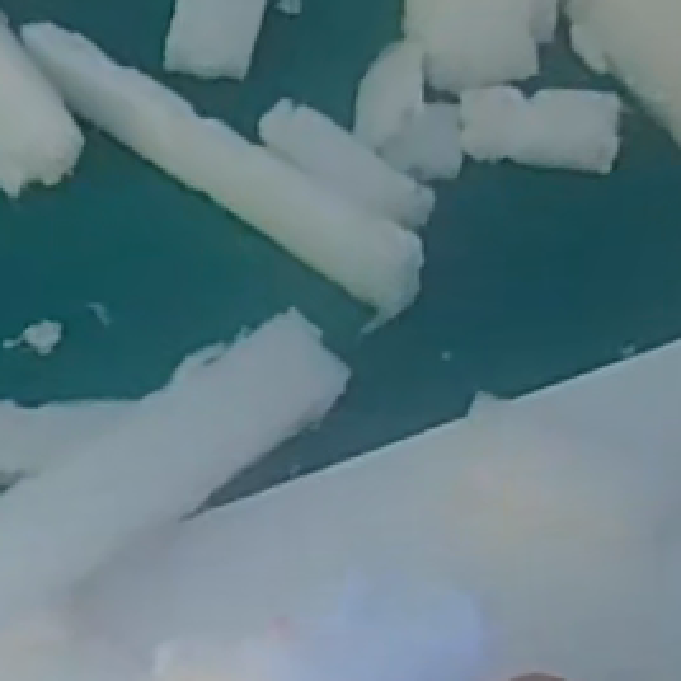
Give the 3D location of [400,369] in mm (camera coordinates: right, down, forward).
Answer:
(19, 9, 463)

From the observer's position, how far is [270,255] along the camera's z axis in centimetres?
49.7

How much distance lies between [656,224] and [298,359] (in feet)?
0.455

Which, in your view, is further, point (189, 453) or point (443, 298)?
point (443, 298)

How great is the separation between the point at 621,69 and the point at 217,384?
20.1 cm

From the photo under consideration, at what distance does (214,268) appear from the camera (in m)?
0.496

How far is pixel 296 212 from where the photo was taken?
0.495 meters

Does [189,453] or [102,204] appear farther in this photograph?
[102,204]

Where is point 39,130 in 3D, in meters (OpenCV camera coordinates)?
(-0.106, -0.074, 0.511)

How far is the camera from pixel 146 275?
0.496 meters

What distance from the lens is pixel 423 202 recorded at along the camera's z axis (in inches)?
19.32

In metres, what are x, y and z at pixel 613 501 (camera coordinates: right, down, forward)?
(0.079, 0.047, 0.426)

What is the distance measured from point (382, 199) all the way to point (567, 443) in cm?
10.7

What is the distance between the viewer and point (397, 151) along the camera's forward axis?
1.689 feet

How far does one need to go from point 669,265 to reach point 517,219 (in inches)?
2.16

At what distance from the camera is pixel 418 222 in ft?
1.589

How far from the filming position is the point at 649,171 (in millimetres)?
508

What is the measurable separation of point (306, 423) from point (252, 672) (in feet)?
0.677

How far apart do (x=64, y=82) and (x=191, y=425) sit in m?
0.162

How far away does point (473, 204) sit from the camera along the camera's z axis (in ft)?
1.683

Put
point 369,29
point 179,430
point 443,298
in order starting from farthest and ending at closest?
point 369,29, point 443,298, point 179,430

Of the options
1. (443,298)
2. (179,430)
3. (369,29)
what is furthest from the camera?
(369,29)
